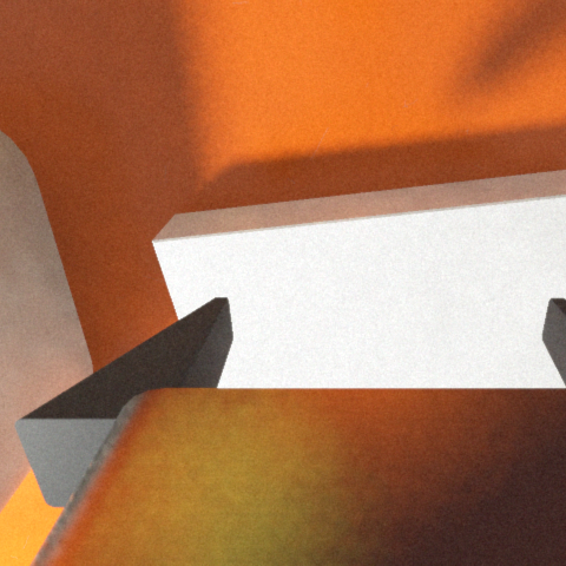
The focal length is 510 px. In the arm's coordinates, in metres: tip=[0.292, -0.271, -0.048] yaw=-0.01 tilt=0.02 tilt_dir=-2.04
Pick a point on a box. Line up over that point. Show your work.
Box: at (389, 282)
Going straight down, the gripper lands at: (383, 265)
Error right in the image ≈ 0.003 m
Error up in the image ≈ -0.007 m
Image right, in the arm's axes = (cos(yaw), sin(yaw)) = (cos(-0.01), sin(-0.01)) = (1.000, -0.010)
Image up, in the arm's axes = (-sin(yaw), cos(yaw)) = (0.010, 1.000)
Move = error right * image right + error up * image up = 0.003 * (1.000, -0.010) + (-0.007) * (0.010, 1.000) = (0.003, -0.007) m
Goal = tip + move = (0.292, -0.271) + (0.003, -0.007) = (0.295, -0.278) m
Length of the move = sqrt(0.003^2 + (-0.007)^2) = 0.008 m
Lined up to begin with (within 0.02 m)? 0.008 < 0.02, so yes
